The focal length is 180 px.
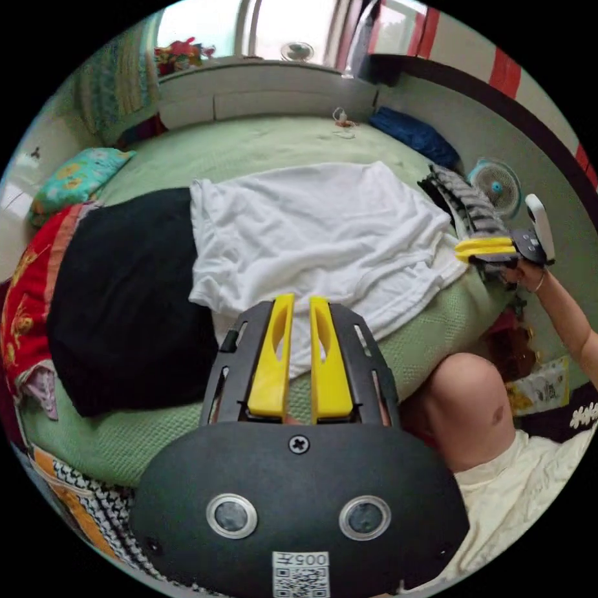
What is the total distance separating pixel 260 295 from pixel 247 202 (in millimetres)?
232

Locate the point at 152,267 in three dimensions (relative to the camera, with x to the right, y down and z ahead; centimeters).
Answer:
(-22.2, -4.9, 22.2)

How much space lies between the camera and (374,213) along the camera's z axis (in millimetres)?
394

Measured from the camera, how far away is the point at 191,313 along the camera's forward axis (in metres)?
0.221

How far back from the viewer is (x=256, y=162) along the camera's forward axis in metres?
0.463

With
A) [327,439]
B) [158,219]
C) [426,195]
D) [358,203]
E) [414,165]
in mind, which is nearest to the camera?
[327,439]

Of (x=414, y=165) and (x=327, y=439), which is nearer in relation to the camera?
(x=327, y=439)

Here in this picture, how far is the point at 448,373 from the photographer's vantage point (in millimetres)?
241

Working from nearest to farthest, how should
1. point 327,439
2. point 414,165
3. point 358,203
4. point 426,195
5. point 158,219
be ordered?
point 327,439 < point 158,219 < point 358,203 < point 426,195 < point 414,165

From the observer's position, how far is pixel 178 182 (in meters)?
0.400

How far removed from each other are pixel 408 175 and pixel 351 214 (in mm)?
495

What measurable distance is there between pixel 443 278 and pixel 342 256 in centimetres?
23.7

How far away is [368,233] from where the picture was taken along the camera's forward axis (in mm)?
360

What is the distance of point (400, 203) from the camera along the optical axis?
1.426 ft

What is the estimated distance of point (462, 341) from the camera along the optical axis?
0.293 metres

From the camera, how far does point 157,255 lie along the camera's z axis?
0.234 meters

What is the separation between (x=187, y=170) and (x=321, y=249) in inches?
20.80

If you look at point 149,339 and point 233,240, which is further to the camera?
point 233,240

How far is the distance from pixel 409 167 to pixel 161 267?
1014mm

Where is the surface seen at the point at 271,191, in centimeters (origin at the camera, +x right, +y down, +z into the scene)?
(-6.7, -25.6, 38.9)

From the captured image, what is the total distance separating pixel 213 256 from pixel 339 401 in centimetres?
28.6

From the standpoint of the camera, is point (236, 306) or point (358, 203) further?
point (358, 203)

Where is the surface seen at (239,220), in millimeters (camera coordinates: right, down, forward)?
(-118, -155, 333)
